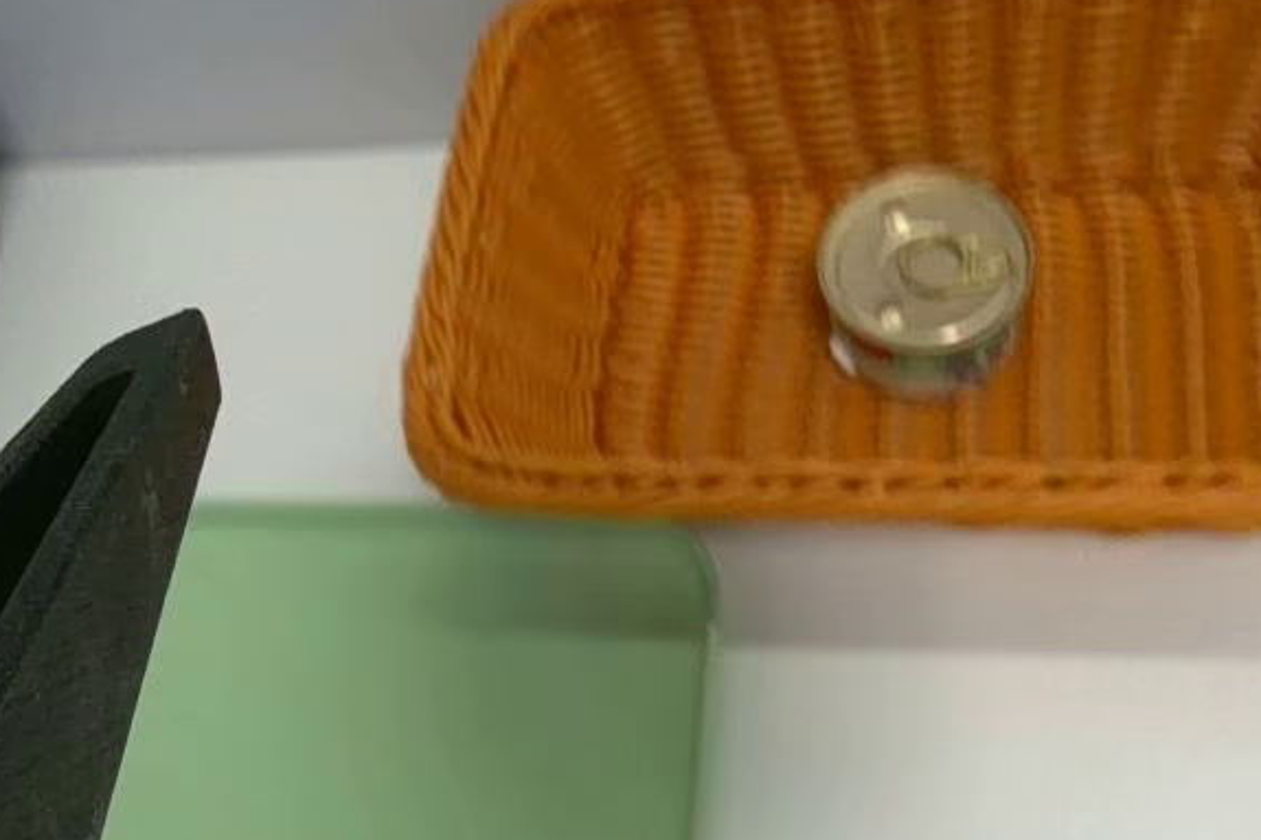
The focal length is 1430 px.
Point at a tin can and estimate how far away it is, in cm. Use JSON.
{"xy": [926, 235], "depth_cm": 45.2}
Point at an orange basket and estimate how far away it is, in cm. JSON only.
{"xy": [1198, 93], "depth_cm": 46.3}
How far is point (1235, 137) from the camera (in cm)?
47.0
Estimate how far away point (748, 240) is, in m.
0.513
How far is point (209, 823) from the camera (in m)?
0.450
